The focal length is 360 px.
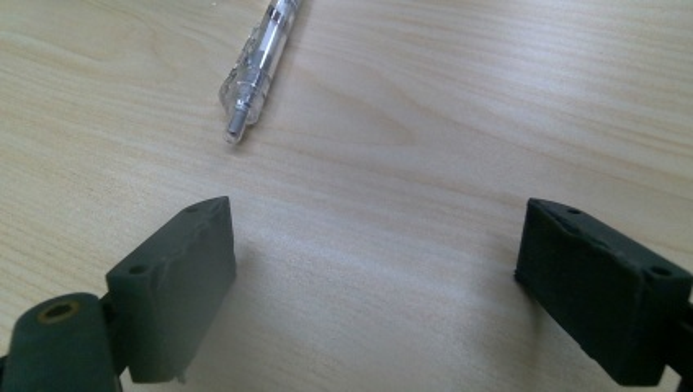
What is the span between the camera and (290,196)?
0.374 ft

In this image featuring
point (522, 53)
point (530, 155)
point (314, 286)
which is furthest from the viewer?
point (522, 53)

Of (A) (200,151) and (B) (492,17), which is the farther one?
(B) (492,17)

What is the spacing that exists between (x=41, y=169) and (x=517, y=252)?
157mm

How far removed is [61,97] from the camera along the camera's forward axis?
0.441 ft

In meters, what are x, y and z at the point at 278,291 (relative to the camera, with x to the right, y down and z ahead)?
(-0.019, 0.027, 0.100)

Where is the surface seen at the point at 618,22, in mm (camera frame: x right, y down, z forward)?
(121, -77, 156)

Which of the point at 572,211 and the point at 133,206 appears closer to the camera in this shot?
the point at 572,211

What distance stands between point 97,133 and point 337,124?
0.283 ft

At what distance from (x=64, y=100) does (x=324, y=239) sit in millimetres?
115

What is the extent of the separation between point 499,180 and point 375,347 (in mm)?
67

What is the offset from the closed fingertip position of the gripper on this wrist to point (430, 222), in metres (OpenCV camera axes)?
(0.017, 0.002, -0.003)

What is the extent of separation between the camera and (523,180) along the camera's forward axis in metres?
0.117

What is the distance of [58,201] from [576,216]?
0.147 meters

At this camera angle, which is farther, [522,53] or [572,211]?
[522,53]

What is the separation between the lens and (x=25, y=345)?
1.97 inches

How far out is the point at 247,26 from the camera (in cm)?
15.4

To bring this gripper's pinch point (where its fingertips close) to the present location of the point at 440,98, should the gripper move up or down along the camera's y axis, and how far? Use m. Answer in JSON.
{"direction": "up", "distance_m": 0.043}

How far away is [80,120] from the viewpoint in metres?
0.129

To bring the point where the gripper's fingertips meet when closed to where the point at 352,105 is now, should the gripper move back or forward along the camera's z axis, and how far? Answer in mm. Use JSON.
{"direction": "forward", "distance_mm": 20}

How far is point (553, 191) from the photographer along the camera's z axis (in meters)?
0.115

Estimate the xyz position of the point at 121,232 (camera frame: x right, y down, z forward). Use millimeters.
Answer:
(-69, 11, 108)

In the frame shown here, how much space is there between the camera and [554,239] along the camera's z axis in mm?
76

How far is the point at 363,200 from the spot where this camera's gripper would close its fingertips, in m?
0.006

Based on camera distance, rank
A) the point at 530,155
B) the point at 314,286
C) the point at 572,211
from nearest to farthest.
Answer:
1. the point at 572,211
2. the point at 314,286
3. the point at 530,155

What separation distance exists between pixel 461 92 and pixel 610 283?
9.2cm

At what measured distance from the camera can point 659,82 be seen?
139 mm
